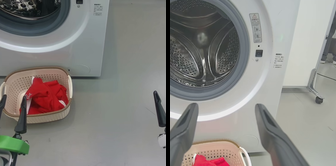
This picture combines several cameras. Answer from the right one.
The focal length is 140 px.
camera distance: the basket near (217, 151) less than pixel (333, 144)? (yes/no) Yes
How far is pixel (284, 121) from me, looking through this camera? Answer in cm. I'd say 91.9 cm.
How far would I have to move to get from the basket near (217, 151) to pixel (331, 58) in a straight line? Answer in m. I'd say 2.492 m.
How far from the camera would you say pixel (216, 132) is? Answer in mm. Approximately 512 mm.
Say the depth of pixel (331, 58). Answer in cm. It's roughly 249.5 cm from the lens.
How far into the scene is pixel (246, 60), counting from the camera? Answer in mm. Maybe 451 mm.
